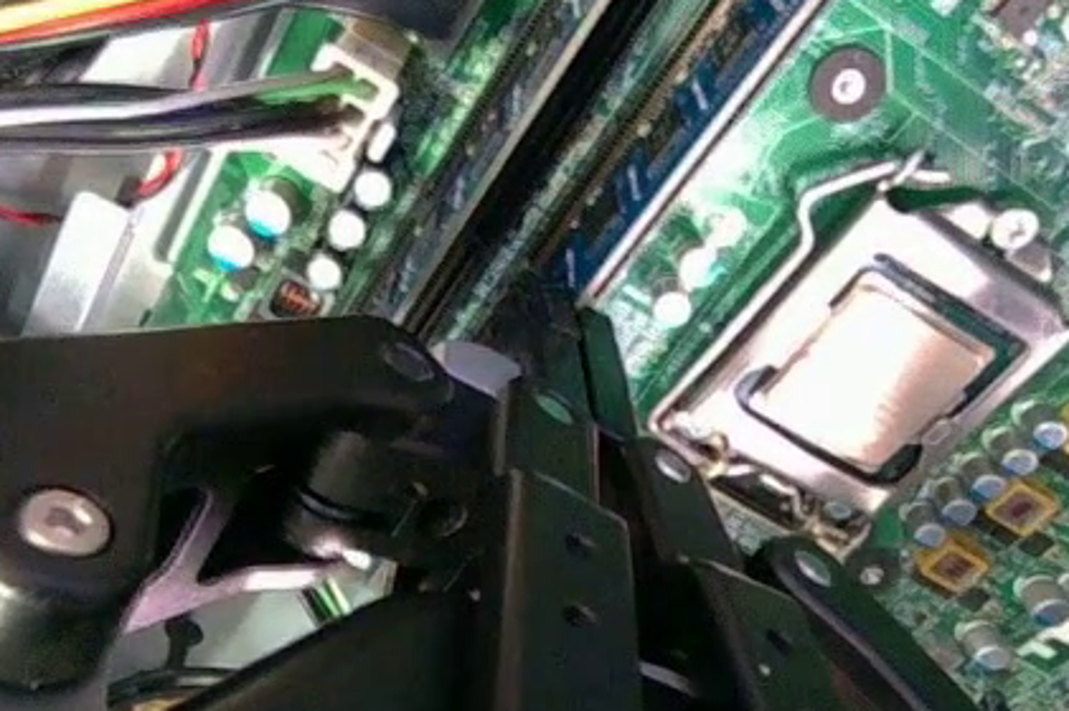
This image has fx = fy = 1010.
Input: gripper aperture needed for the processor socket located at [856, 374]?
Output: 5.5 cm
